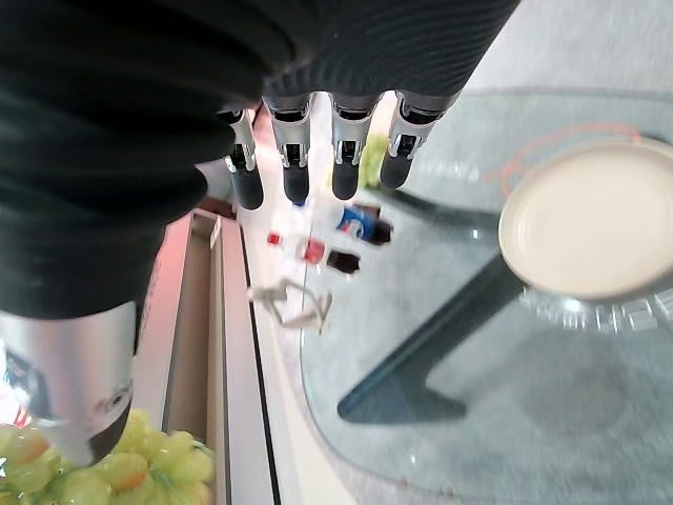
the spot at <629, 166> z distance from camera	37 cm
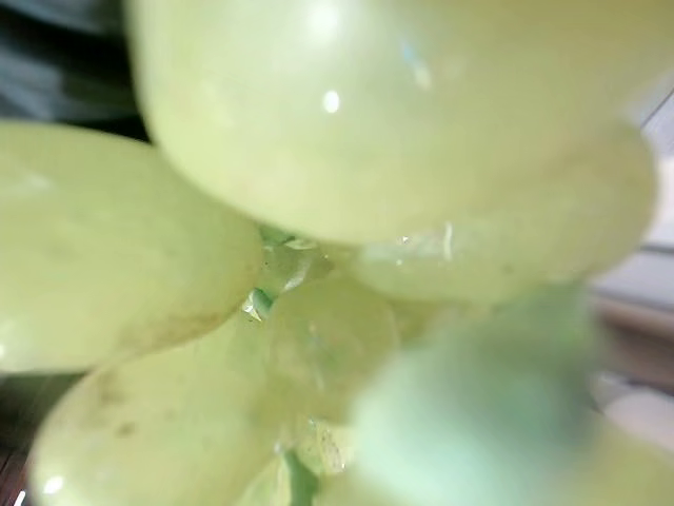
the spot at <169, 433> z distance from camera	8 cm
